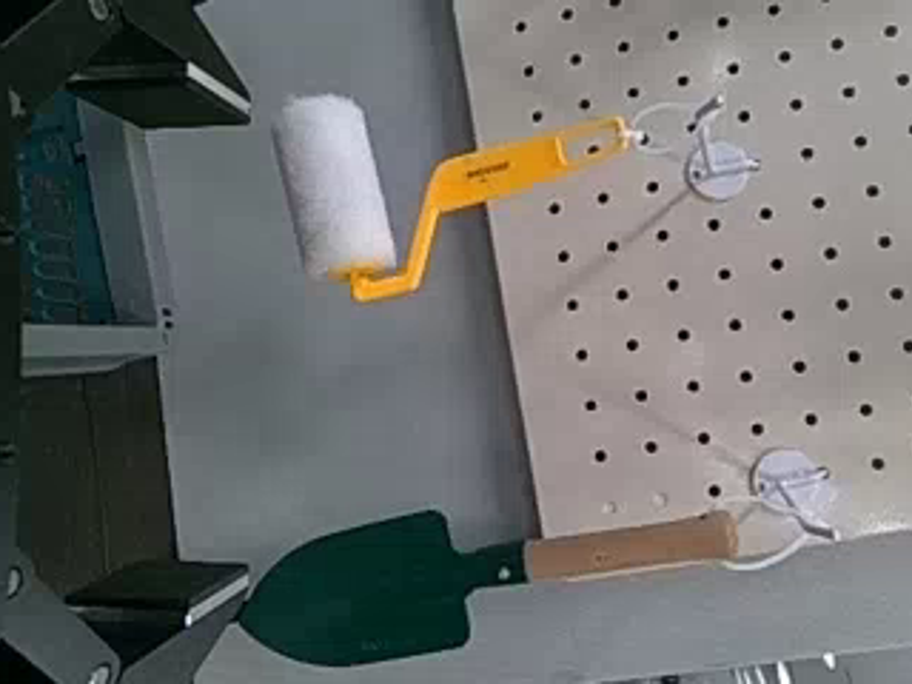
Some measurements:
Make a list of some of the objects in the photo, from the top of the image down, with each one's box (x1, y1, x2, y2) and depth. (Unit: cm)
1. yellow paint roller: [274, 94, 630, 302], 26.9 cm
2. white hook: [627, 94, 761, 202], 34.5 cm
3. yellow handled tool: [331, 117, 630, 302], 28.2 cm
4. white hook: [721, 450, 841, 570], 32.9 cm

